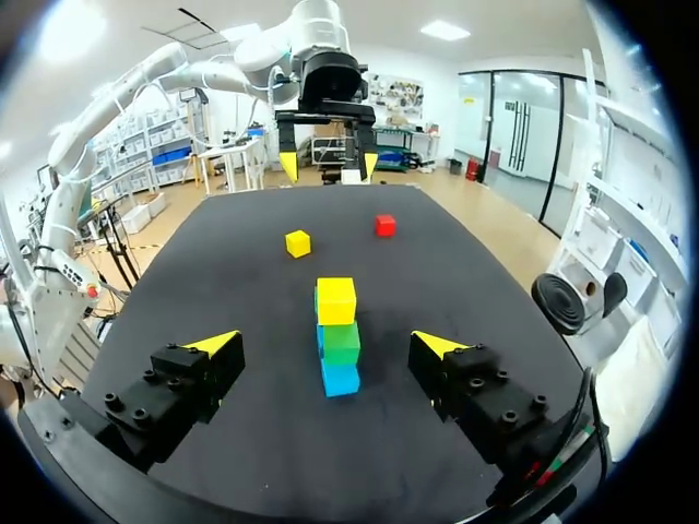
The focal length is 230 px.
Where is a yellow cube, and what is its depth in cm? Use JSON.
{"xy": [335, 292], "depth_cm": 18.4}
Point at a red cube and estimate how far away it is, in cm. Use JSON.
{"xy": [384, 221], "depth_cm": 42.6}
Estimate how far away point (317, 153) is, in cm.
353.3
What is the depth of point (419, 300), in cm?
29.2
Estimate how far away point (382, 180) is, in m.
3.321
